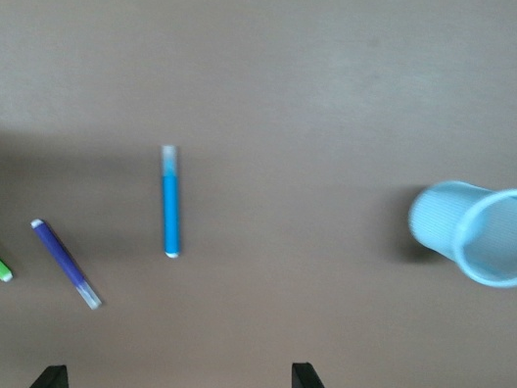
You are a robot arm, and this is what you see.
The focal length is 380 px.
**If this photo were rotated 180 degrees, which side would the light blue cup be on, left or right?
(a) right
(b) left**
b

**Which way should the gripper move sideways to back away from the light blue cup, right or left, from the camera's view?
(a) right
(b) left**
b

